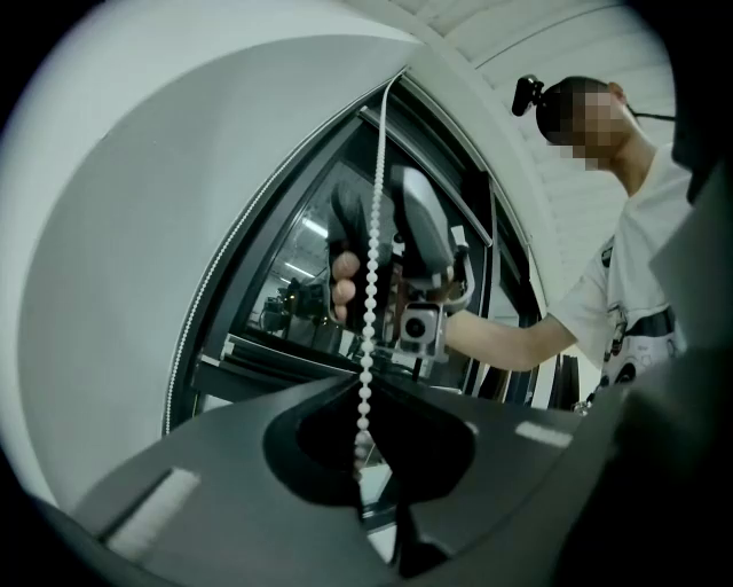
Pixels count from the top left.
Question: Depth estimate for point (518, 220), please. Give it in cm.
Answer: roughly 109.2 centimetres

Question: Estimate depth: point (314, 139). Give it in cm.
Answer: roughly 28.9 centimetres

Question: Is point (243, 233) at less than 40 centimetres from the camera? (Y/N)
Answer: Y

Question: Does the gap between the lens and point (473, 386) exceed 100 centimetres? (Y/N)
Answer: N

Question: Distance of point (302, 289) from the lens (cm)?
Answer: roughly 30.1 centimetres

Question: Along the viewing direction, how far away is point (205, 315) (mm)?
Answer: roughly 188 millimetres

